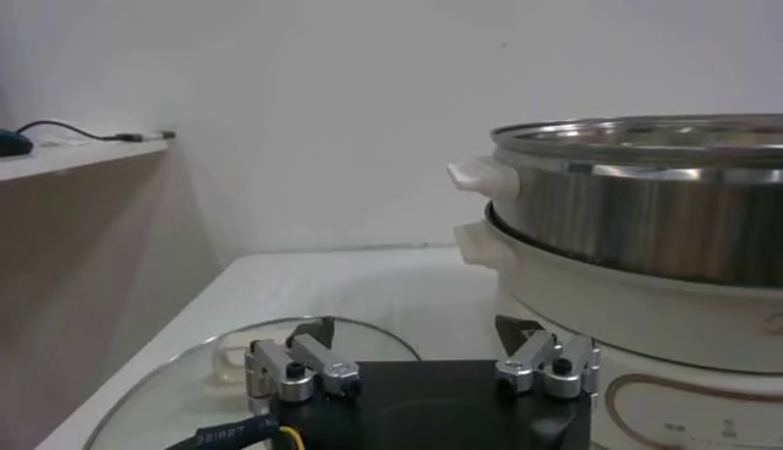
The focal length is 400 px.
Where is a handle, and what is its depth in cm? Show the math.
Location: (482, 175)
Endpoints: (452, 177), (518, 177)
Size in the image = 518 − 452 = 66 px
Real size ≈ 4.8 cm
Distance from the camera = focal length × real size / size in the image = 400 × 4.8 / 66 = 29.1 cm
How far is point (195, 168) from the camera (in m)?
0.68
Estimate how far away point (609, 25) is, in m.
0.58
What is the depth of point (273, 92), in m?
0.64
